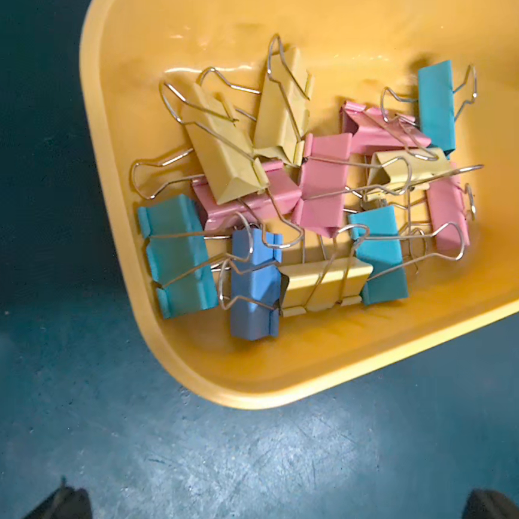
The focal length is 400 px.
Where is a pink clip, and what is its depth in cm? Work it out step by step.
Pixel: (317, 215)
Edges: (317, 232), (327, 136)
Size in pixels = √((327 - 317)² + (232 - 136)²) = 97 px
Actual size ≈ 5.0 cm
Distance = focal length × actual size / size in pixels = 400 × 5.0 / 97 = 20.6 cm
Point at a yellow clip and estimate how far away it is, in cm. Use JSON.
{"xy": [317, 285], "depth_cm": 21.1}
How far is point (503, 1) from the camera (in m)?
0.21
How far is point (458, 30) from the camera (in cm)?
23.1
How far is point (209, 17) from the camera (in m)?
0.18
